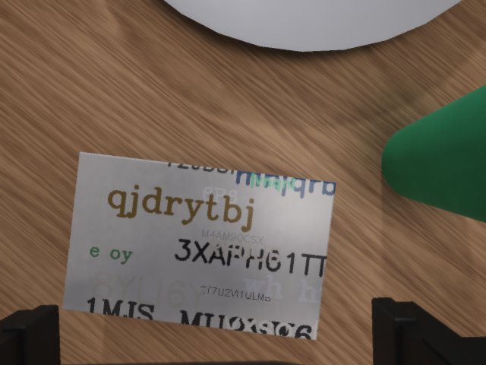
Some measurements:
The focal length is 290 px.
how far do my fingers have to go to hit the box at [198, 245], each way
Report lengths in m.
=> 0.012 to the left, 0.022 up and 0.036 forward
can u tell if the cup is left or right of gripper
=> right
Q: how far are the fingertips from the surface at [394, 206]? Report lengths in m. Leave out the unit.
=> 0.135
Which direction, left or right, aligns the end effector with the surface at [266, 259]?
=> right
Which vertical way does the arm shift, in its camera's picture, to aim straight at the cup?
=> up
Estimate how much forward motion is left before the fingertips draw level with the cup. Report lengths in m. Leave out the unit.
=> 0.017
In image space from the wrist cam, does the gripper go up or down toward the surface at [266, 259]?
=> up
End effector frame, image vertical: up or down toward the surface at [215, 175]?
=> up
